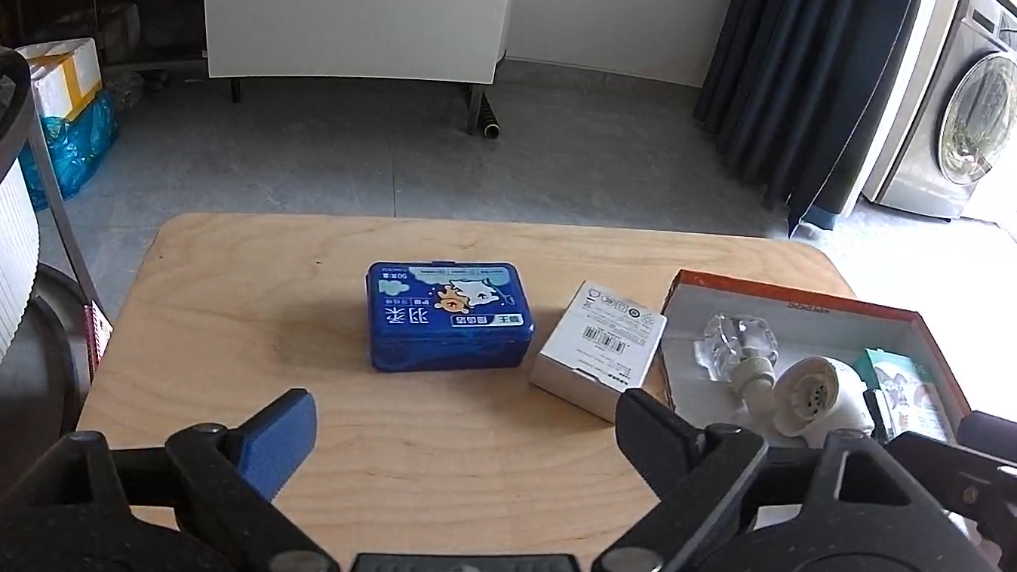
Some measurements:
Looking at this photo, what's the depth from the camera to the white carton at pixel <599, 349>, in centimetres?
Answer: 29.9 centimetres
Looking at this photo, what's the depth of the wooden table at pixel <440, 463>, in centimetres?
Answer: 26.1 centimetres
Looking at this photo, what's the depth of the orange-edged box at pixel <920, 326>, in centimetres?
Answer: 32.5 centimetres
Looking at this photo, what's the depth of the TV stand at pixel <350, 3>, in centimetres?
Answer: 95.3 centimetres
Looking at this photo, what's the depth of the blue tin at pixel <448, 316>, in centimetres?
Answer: 29.4 centimetres
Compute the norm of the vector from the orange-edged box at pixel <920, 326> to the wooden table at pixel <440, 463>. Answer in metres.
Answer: 0.364 metres
